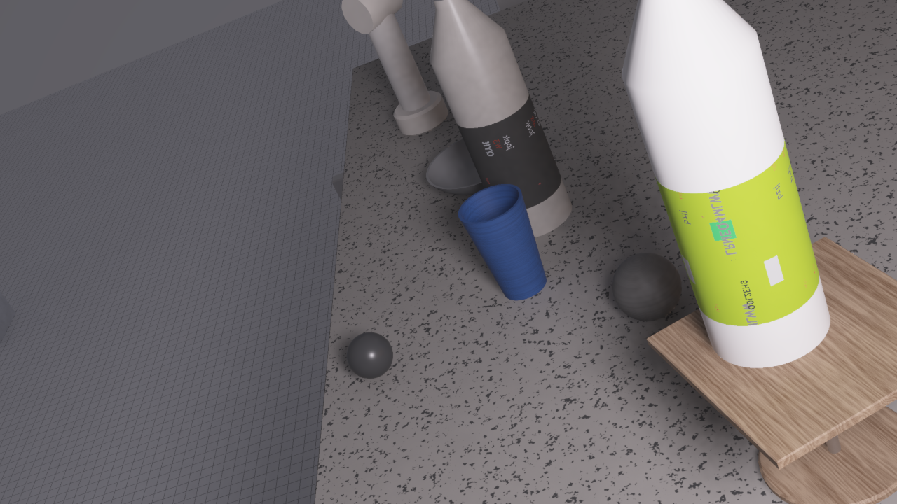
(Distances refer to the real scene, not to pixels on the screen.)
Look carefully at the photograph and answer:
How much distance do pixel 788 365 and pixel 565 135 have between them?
0.727 meters

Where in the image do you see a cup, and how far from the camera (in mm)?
(505, 239), 1155 mm

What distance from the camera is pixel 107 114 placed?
5307 millimetres

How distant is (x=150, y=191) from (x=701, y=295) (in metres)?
3.756

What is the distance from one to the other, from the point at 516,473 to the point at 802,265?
345 mm

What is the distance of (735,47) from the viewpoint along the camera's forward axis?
0.682m

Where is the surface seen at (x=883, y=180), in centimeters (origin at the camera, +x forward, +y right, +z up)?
(113.6, 44.2, 7.3)

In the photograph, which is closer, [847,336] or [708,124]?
[708,124]

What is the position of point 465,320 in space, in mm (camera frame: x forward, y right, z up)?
(1213, 19, -75)

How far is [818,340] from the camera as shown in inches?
31.34

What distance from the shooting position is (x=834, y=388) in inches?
29.84

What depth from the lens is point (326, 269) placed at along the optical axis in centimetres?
327.1

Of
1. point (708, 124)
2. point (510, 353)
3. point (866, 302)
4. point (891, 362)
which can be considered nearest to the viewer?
point (708, 124)

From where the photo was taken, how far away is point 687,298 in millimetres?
1100

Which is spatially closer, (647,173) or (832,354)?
(832,354)

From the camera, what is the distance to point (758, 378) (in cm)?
79.3

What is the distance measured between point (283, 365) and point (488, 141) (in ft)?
5.972

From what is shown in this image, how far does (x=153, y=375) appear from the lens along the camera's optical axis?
124.03 inches
